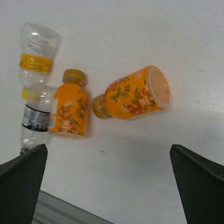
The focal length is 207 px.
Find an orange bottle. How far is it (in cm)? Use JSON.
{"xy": [132, 100], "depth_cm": 27.0}
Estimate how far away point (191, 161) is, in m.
0.110
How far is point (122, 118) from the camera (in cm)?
30.8
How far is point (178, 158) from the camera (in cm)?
13.2
